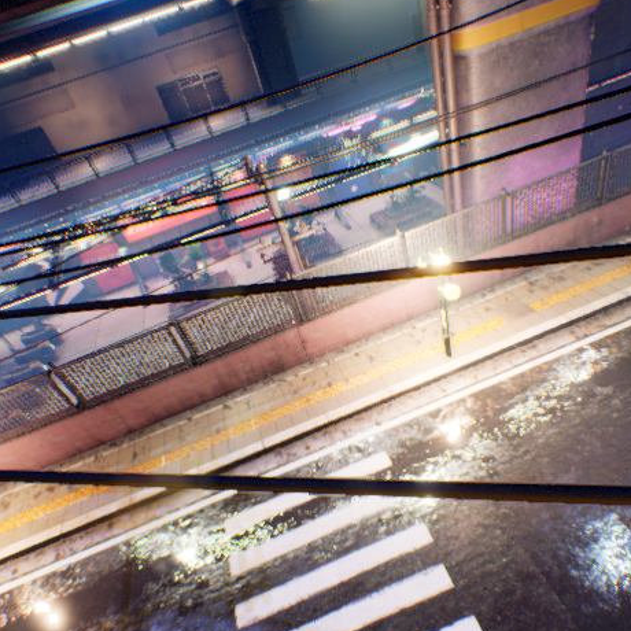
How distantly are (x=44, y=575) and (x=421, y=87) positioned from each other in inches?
1127

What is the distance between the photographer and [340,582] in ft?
20.5

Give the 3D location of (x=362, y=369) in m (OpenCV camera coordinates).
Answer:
(1.06, 1.23, 9.60)

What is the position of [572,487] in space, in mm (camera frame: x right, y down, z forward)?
(524, 352, 850)

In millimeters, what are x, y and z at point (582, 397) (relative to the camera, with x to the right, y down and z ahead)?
(4856, 1507, 7739)

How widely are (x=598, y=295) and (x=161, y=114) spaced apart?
46510mm

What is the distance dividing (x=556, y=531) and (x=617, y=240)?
799 centimetres

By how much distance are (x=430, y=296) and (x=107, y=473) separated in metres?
9.65

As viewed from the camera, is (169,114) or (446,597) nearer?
(446,597)

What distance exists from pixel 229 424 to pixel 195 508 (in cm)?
185

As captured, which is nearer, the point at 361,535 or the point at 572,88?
the point at 361,535

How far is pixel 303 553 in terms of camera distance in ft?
22.2

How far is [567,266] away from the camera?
10.6 meters

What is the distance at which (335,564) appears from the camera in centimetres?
650

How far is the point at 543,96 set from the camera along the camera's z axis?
1047 cm

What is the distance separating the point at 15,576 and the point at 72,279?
1192 cm

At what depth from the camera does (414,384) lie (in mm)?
8820

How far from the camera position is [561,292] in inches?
388

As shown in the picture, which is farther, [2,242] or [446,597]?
[2,242]

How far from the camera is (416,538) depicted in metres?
6.48

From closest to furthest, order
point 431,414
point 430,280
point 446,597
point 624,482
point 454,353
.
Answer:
point 446,597 → point 624,482 → point 431,414 → point 454,353 → point 430,280

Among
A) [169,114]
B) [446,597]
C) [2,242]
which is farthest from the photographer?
[169,114]

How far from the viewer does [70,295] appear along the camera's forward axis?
31127 mm
